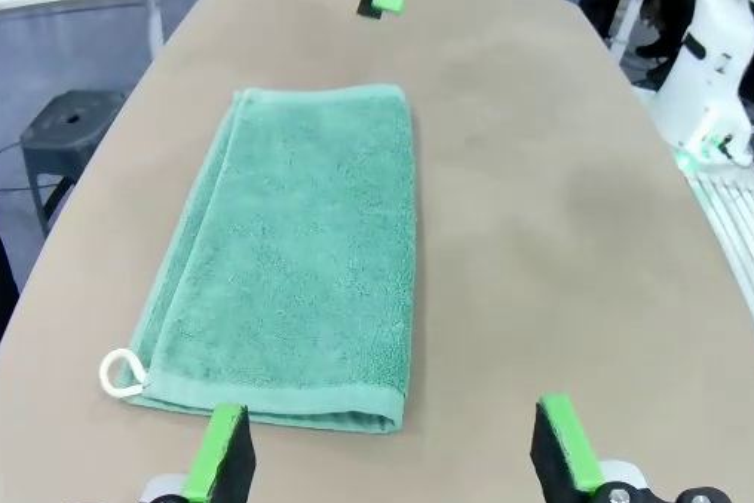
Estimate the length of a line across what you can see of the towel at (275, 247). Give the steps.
Real size ≈ 18.4 cm
Opposite edges: (174, 234), (414, 265)
Size in pixels = √((414 - 174)² + (265 - 234)²) = 242 px
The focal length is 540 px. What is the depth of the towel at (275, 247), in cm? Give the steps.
Distance = focal length × real size / size in pixels = 540 × 18.4 / 242 = 41.1 cm
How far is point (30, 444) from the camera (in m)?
0.270
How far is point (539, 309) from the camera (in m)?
0.385
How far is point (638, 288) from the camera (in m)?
0.408
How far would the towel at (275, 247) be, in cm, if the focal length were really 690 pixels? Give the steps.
Distance = focal length × real size / size in pixels = 690 × 18.4 / 242 = 52.5 cm
